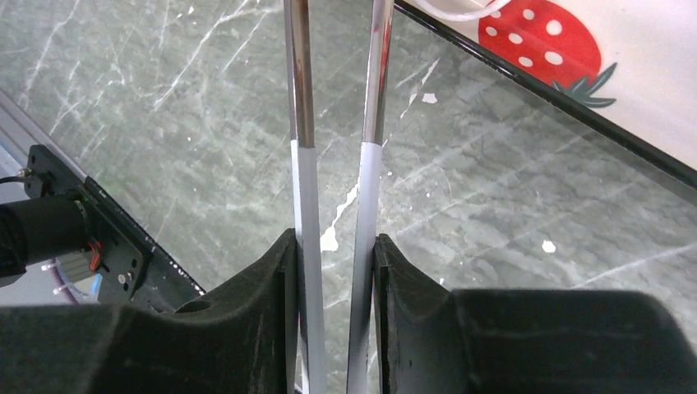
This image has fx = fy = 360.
The camera is separated from the tray at 625,74 by 0.175m.
The surface at 622,309 and the tray at 625,74 sit about 0.192m from each other.
The surface at 13,162 sits 0.427m from the camera.
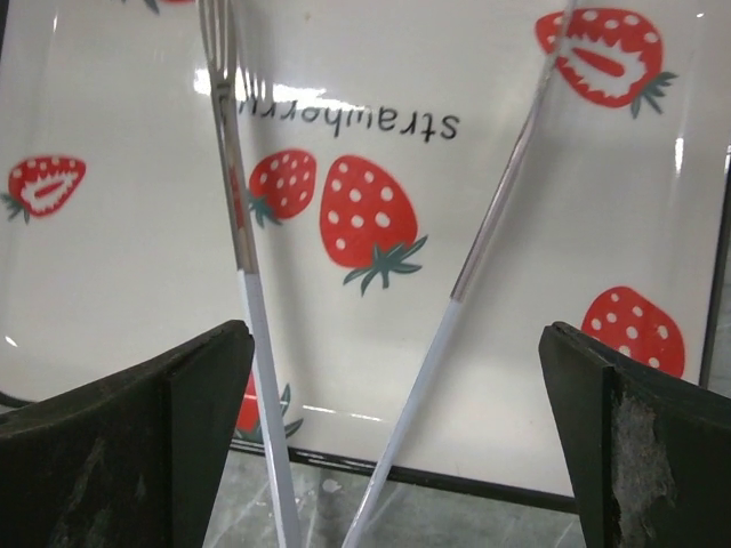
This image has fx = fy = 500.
The camera is separated from the surface at 422,225 by 0.235m.
The surface at 319,277 and the white strawberry-print tray at 605,160 sit about 0.146m from each other.
The white strawberry-print tray at 605,160 sits 0.219m from the camera.
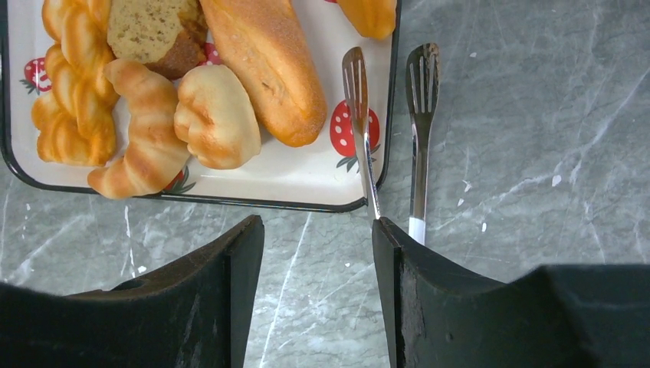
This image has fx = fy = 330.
The camera is separated from the white strawberry-print tray at 306,180 by 0.303m.
The surface at 507,181 and the white strawberry-print tray at 306,180 sit about 0.181m from each other.
The surface at 544,159 sits 0.293m from the camera.
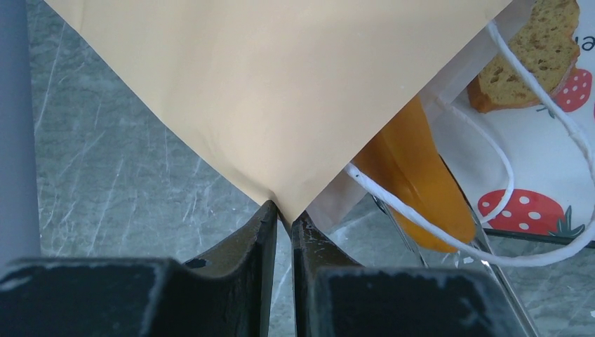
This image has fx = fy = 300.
The camera is separated from the paper bag at 266,91 by 0.138m.
The surface at 229,194 and the paper bag at 266,91 sit about 0.209m from each other.
The surface at 553,80 sits 0.228m from the camera.
